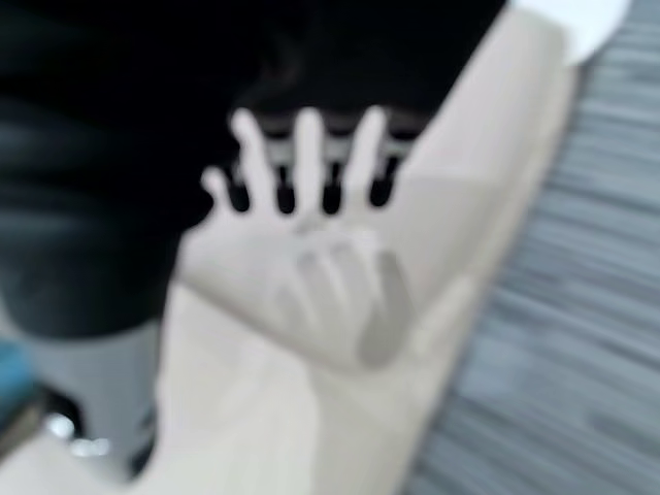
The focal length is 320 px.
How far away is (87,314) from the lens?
0.200ft

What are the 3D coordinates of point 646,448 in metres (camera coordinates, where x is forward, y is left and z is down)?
(0.186, -0.195, 0.109)

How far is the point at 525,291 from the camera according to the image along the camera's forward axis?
220mm

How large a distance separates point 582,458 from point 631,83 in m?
0.245

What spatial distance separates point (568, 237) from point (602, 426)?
118 millimetres

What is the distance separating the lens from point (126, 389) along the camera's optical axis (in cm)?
7.5

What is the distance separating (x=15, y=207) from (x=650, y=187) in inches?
11.87

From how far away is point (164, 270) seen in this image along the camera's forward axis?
0.220 feet

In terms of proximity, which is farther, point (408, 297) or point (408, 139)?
point (408, 297)

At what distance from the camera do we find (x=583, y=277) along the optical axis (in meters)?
0.211

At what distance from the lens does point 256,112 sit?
83mm

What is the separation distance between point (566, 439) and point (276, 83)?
25.8cm

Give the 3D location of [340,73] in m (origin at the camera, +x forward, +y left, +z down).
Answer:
(0.069, -0.006, -0.040)

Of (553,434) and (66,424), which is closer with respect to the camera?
(66,424)

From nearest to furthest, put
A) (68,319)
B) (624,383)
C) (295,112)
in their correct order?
(68,319), (295,112), (624,383)

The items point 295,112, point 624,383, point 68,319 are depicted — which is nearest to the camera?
point 68,319

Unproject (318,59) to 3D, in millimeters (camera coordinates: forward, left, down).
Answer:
(66, -1, -41)

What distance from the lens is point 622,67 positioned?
0.712ft

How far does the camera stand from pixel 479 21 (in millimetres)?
64

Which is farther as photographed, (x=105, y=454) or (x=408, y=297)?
(x=408, y=297)

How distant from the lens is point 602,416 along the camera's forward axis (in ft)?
0.647

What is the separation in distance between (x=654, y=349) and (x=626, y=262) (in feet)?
0.176

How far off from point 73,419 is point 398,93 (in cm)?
10.5
